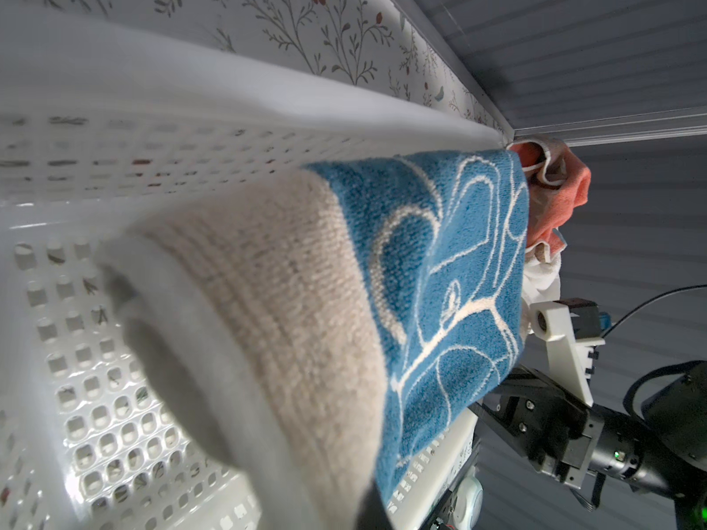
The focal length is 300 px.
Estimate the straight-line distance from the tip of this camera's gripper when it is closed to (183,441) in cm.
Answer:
14.7

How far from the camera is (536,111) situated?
625mm

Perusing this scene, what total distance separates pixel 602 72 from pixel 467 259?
527mm

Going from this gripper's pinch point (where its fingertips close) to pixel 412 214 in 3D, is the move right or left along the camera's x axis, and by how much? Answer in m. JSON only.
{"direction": "right", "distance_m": 0.024}

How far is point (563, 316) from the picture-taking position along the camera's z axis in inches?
11.35

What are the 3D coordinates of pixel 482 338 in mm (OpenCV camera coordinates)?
(66, 35, 160)

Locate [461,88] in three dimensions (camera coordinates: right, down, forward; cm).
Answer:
(14.8, -23.1, 43.0)

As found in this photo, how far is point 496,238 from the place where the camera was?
158mm

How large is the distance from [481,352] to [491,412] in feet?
0.620

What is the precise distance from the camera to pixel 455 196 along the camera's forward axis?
0.378 feet

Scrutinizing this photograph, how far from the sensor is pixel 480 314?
157mm

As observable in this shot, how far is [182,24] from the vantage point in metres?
0.150

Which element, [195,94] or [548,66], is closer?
[195,94]

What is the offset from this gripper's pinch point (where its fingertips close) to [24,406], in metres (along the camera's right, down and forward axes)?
(-0.142, 0.009, 0.030)

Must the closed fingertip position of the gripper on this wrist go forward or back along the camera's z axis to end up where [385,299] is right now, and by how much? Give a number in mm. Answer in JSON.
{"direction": "back", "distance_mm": 20}

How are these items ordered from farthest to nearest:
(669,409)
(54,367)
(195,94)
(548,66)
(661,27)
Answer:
(548,66) → (661,27) → (669,409) → (54,367) → (195,94)

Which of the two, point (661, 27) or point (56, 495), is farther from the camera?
point (661, 27)

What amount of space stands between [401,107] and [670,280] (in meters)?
0.748

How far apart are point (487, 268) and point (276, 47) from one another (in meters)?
0.188

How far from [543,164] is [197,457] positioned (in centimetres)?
47.1

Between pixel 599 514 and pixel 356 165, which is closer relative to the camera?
pixel 356 165

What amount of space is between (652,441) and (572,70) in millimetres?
462

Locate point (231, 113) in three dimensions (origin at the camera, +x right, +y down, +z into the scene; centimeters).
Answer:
(-3.6, -4.2, 8.5)

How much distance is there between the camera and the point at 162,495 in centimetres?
17.8

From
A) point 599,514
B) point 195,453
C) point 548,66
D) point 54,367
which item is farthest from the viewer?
point 599,514

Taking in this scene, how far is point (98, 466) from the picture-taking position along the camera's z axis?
0.489 feet

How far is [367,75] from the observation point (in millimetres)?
275
